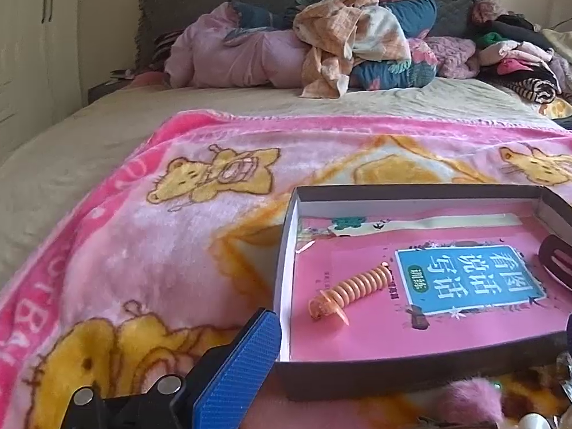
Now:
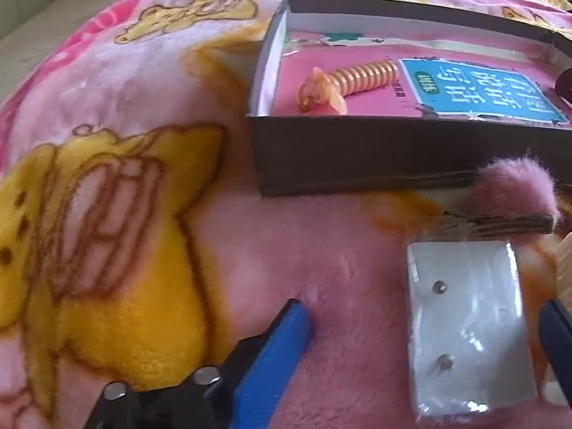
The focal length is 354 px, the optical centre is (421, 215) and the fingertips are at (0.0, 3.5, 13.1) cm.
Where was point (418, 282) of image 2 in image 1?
out of view
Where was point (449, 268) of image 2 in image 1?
out of view
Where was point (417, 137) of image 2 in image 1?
[400, 368]
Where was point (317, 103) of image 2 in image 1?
[325, 315]
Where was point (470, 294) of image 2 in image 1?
out of view
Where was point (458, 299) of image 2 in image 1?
out of view
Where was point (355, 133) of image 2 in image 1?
[354, 370]
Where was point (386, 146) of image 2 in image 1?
[374, 376]
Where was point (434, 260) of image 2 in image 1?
out of view
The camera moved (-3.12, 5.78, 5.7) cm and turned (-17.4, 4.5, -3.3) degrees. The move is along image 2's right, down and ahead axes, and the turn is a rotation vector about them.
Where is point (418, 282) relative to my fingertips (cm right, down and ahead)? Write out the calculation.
In image 1: out of view, so can't triangulate
Depth by eye ≈ 12.2 cm
Right of the camera = (x - centre x) × depth / focal length = (418 - 421) × 12.2 / 354 = -0.1 cm
Down from the camera = (y - centre y) × depth / focal length = (282 - 215) × 12.2 / 354 = 2.3 cm
From the fingertips = (right, down, depth) - fingertips = (-0.1, 2.3, 12.2) - (0.0, 3.5, 13.1) = (-0.1, -1.2, -0.9) cm
Between the fingers? maybe
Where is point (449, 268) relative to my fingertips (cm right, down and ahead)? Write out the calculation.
In image 1: out of view, so can't triangulate
Depth by eye ≈ 12.6 cm
Right of the camera = (x - centre x) × depth / focal length = (449 - 421) × 12.6 / 354 = 1.0 cm
Down from the camera = (y - centre y) × depth / focal length = (268 - 215) × 12.6 / 354 = 1.9 cm
From the fingertips = (right, down, depth) - fingertips = (1.0, 1.9, 12.6) - (0.0, 3.5, 13.1) = (1.0, -1.6, -0.5) cm
Between the fingers? maybe
